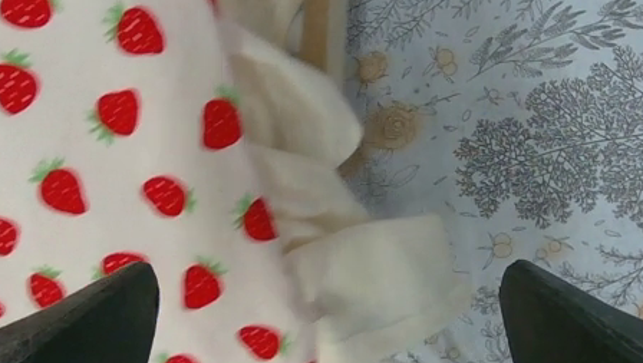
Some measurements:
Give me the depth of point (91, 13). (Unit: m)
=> 0.21 m
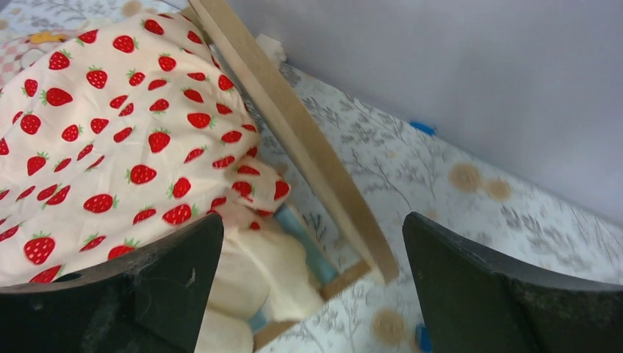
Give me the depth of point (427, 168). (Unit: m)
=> 0.41 m
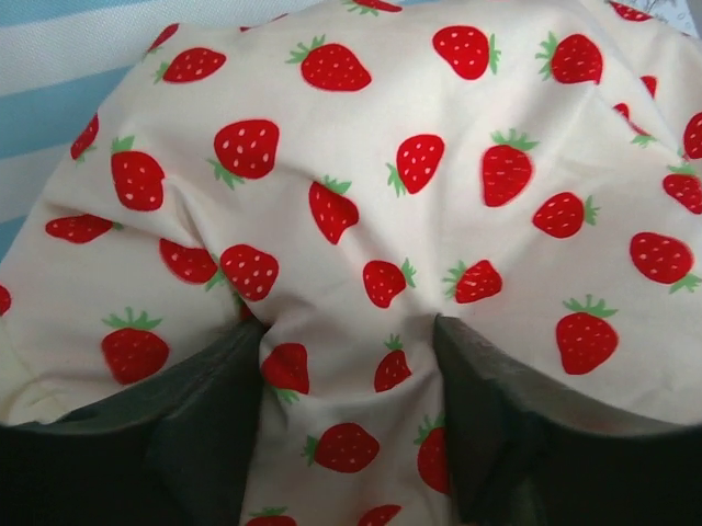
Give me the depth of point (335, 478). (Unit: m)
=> 0.12 m
